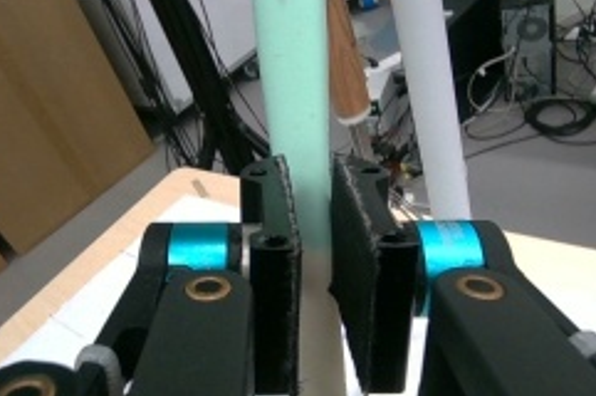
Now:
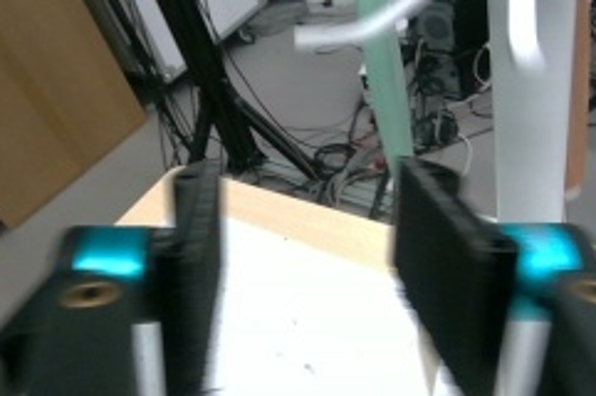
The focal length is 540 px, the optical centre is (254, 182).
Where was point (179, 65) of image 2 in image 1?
[186, 98]
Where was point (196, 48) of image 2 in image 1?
[201, 76]
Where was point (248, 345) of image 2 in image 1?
hidden
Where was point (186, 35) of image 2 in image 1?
[193, 65]
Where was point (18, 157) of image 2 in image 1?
[30, 184]
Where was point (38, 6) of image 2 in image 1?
[53, 41]
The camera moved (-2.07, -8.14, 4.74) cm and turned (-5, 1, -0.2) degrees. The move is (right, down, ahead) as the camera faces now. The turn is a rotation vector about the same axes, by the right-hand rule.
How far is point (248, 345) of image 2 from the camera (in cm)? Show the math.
Match in image 1: hidden, so can't triangulate
Depth by eye ≈ 56.4 cm
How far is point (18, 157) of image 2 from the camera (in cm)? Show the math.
Match in image 1: (30, 184)
Lens distortion: small
Without the rotation = (30, 184) rotated by (5, -1, 0.2) degrees = (18, 136)
Shift in y = 136 − 157 = -21 px
Pixels from centre = 136 − 182 = -46 px
Depth = (focal length × move down − pixels from centre × move ahead) / shift = (540 × (-8.14) − (-46) × 4.74) / (-21) = (-4395.6 − (-218.04)) / (-21) = -4177.56 / (-21) = 198.9 cm
